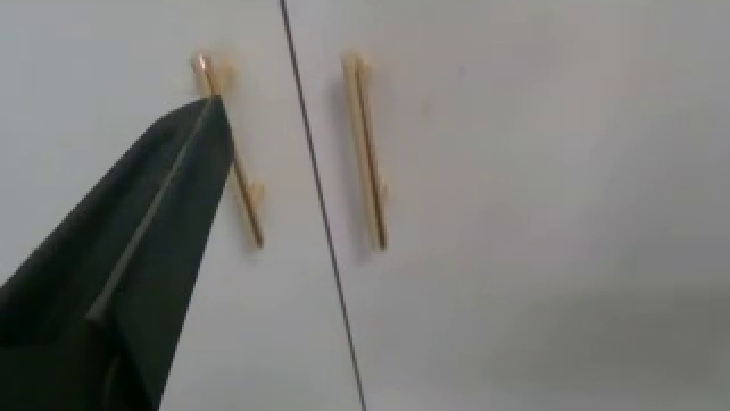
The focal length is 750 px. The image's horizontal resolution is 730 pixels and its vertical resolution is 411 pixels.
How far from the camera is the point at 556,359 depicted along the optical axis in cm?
61.8

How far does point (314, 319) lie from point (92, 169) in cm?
20.8

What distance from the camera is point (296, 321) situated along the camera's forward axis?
2.011 ft

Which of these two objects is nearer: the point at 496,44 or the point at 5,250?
the point at 496,44

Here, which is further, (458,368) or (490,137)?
(458,368)

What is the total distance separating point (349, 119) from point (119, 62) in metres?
0.133

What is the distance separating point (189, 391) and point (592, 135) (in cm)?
46.3

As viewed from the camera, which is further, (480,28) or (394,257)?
(394,257)

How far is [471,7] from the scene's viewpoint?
0.376 metres

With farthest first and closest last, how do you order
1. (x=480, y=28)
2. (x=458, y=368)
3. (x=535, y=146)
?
1. (x=458, y=368)
2. (x=535, y=146)
3. (x=480, y=28)

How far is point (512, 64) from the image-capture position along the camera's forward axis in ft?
1.313

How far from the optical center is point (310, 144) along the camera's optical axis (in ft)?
1.532

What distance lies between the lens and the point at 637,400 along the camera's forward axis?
0.655 m

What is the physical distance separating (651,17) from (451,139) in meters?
0.138

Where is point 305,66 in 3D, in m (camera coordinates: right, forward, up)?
(-0.032, 0.418, 0.078)

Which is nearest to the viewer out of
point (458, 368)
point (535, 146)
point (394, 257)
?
point (535, 146)

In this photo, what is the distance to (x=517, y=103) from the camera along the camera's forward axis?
0.419m

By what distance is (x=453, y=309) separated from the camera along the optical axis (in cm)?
58.0

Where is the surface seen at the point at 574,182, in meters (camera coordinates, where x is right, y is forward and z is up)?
(0.134, 0.463, 0.014)

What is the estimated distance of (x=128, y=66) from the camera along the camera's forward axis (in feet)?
1.425

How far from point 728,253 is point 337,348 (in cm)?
32.2

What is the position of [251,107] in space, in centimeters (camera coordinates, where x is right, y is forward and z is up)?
(-6.6, 44.6, 5.8)

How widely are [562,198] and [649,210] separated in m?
0.058
